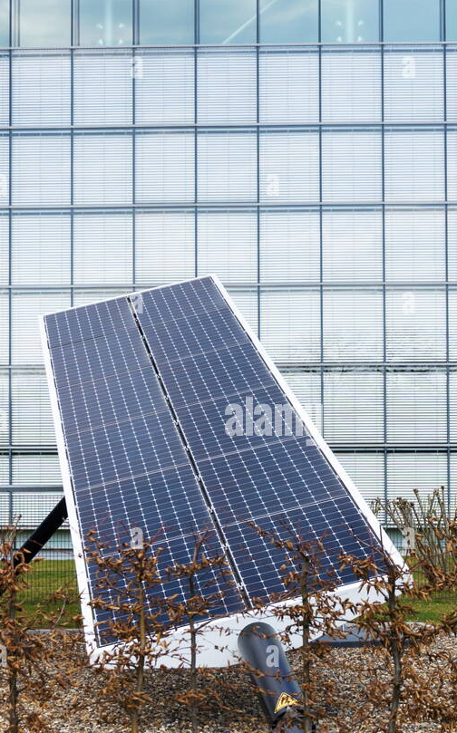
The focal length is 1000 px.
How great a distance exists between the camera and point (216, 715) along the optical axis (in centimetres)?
1160

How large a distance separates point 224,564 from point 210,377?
7449 millimetres

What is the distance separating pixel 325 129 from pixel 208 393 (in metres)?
19.1

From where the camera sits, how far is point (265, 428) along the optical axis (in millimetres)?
13108

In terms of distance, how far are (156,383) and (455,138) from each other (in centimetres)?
1931

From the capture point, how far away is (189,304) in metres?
17.8

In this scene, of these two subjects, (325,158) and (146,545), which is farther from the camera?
(325,158)

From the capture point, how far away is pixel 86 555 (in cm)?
852

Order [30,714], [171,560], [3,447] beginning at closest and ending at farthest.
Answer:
[30,714] < [171,560] < [3,447]

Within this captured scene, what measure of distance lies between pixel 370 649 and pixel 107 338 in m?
10.7

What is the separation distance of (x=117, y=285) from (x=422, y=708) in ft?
83.4

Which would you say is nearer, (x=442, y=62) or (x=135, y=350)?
(x=135, y=350)

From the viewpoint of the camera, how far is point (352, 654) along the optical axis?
49.1 ft

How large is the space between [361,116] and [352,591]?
2397 cm

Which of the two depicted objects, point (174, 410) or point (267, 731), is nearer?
point (267, 731)

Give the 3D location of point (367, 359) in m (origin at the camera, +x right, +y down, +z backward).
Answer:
(4.21, -0.21, -30.16)

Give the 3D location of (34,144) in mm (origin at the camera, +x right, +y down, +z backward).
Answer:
(-5956, -6772, -31773)

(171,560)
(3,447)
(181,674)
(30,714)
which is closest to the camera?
(30,714)

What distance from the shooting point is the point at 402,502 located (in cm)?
2769

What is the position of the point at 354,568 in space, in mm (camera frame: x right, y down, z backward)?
(870, 1400, -6789)

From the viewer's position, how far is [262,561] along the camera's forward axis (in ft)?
33.0

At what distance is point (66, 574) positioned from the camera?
2080 cm

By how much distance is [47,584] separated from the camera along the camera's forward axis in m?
20.5
